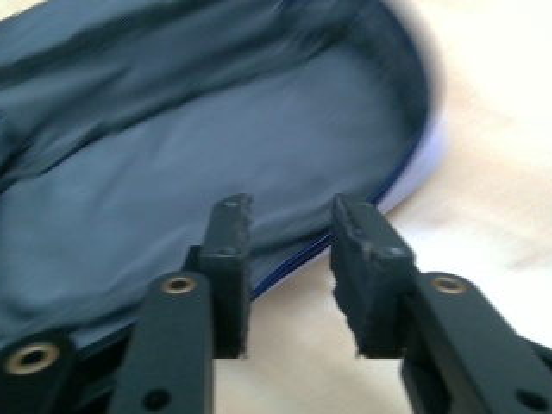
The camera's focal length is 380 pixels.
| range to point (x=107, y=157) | 194 mm. |
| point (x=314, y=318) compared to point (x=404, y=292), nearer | Point (x=404, y=292). |
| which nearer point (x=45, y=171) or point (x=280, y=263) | Point (x=280, y=263). |
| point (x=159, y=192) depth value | 184 mm. |
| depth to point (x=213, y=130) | 190 mm. |
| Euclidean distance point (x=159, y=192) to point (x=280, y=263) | 72 mm. |
